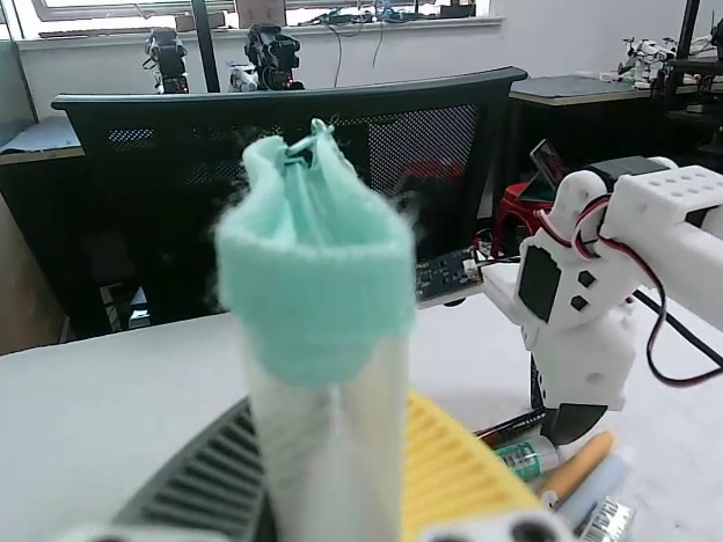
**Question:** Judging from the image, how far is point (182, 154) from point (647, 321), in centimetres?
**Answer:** My estimate is 44.7 centimetres.

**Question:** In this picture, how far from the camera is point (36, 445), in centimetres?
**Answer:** About 34.1 centimetres from the camera.

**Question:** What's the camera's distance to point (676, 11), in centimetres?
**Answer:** Point (676, 11) sits about 243.2 centimetres away.

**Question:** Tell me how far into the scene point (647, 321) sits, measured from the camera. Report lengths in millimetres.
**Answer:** About 439 millimetres from the camera.

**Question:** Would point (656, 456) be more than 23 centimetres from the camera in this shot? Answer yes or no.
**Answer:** Yes

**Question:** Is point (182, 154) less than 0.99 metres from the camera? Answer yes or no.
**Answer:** Yes

